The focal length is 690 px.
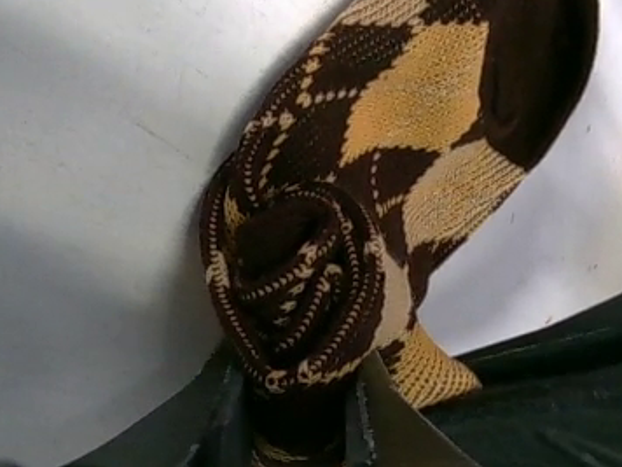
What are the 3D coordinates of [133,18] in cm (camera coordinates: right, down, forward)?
(-3.1, -3.8, 12.3)

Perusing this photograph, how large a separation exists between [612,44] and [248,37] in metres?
0.172

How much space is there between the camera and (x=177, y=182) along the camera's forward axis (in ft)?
0.459

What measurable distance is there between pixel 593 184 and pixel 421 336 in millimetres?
161

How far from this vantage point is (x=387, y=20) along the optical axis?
0.152 meters

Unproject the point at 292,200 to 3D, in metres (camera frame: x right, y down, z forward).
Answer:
(-0.004, -0.007, 0.140)

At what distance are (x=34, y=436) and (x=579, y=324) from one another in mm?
131

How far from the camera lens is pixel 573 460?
157mm

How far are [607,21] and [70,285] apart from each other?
0.690 feet

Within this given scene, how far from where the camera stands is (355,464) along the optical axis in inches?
3.15

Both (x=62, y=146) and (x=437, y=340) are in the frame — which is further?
(x=437, y=340)

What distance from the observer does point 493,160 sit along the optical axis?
0.188 meters

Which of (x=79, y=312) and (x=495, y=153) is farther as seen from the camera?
(x=495, y=153)

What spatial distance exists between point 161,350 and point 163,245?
0.082 ft

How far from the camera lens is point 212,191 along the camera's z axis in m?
0.144

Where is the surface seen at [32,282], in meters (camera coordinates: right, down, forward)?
(-0.050, 0.009, 0.125)

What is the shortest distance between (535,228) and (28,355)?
19.3 centimetres

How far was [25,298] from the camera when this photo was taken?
125 mm

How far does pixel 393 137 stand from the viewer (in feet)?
0.536

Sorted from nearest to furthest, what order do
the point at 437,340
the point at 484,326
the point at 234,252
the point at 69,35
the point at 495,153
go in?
the point at 69,35, the point at 234,252, the point at 495,153, the point at 437,340, the point at 484,326

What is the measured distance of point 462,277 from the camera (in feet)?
0.764

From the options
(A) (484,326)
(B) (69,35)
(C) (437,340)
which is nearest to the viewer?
(B) (69,35)
